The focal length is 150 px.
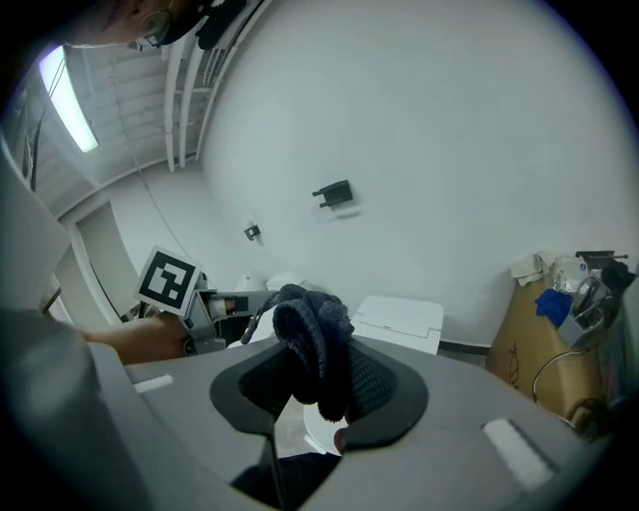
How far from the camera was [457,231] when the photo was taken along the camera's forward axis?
469 mm

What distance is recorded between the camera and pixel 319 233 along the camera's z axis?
3.229ft

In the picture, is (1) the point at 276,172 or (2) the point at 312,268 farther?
(2) the point at 312,268

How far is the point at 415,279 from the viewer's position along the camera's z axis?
702 mm

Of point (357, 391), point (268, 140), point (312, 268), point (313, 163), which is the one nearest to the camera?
point (357, 391)

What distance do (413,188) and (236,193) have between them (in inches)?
65.62

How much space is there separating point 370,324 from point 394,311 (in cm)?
12.9

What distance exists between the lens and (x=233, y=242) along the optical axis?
2274 mm

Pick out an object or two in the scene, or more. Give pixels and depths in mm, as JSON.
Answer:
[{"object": "cloth", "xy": [312, 344], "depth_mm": 85}]

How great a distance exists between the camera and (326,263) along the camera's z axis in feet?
3.58

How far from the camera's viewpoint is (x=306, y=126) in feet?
2.08

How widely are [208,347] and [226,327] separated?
0.150 ft

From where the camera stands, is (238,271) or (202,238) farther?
(238,271)

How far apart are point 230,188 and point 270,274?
1158mm

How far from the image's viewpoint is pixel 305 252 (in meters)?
1.18

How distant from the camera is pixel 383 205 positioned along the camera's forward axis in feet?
2.07

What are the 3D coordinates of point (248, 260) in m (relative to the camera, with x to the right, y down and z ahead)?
(-1.108, 0.019, 2.187)

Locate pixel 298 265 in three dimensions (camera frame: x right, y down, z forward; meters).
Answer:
(-0.200, 0.056, 1.348)
